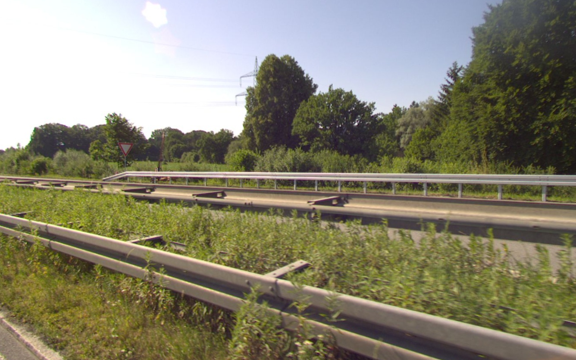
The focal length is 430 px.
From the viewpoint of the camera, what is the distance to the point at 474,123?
39.4 metres

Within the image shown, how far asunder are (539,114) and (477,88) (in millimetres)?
6744

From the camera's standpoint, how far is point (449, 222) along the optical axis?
9.75 ft

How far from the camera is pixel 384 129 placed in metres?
76.5

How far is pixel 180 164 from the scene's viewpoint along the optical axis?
32250 mm

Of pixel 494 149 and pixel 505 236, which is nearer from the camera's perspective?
pixel 505 236

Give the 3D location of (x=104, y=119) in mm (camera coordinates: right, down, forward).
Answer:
(-18027, -5890, 43240)

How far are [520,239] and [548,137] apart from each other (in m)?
36.3

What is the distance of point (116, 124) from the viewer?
4372 centimetres

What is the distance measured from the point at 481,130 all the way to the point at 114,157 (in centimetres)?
3527

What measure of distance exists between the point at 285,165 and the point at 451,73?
40454mm

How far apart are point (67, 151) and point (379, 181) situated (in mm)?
57207

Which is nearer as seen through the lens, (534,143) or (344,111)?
(534,143)

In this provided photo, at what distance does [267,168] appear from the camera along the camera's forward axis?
2378 cm

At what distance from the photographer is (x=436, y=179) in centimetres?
1530

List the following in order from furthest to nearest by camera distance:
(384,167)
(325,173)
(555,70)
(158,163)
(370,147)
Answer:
(370,147), (555,70), (158,163), (325,173), (384,167)

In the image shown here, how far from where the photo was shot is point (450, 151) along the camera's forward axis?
1877 inches

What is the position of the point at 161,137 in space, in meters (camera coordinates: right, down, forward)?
(-9.17, -3.02, 31.72)

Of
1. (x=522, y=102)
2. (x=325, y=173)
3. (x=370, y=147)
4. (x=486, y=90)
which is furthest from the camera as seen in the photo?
(x=370, y=147)

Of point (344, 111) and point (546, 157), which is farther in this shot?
point (344, 111)

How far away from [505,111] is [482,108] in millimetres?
2443

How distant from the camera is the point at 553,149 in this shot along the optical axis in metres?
34.7

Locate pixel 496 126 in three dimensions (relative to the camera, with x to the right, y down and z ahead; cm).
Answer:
(1801, -455, 3627)
